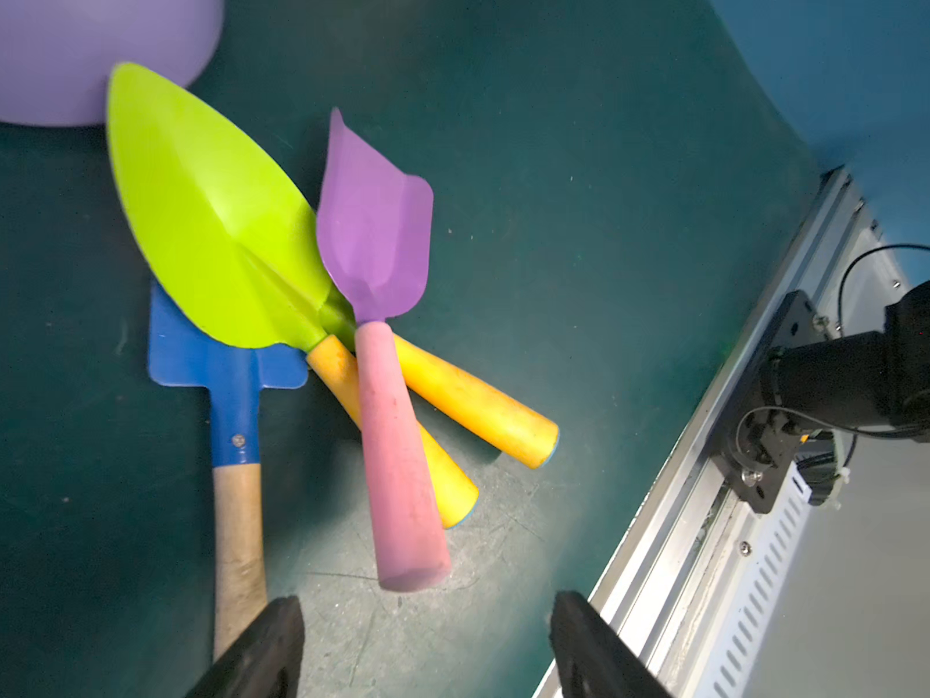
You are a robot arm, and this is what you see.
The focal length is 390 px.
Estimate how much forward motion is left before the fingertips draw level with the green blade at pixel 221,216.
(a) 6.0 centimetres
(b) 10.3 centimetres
(b)
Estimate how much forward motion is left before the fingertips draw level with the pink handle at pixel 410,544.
2.3 centimetres
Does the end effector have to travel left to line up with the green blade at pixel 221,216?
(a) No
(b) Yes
(b)
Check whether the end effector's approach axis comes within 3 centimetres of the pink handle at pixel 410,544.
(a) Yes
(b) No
(a)
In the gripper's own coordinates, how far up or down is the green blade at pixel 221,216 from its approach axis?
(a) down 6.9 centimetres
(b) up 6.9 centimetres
(b)
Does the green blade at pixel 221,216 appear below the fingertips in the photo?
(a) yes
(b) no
(b)
